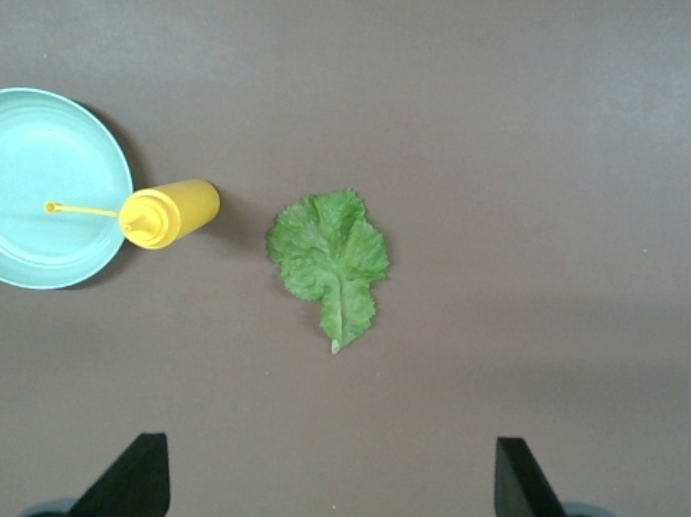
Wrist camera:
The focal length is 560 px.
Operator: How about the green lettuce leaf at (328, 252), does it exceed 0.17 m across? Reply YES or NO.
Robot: NO.
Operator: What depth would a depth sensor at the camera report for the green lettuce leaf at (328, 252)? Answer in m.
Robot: 0.573 m.
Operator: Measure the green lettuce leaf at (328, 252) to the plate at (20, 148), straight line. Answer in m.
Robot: 0.327 m.
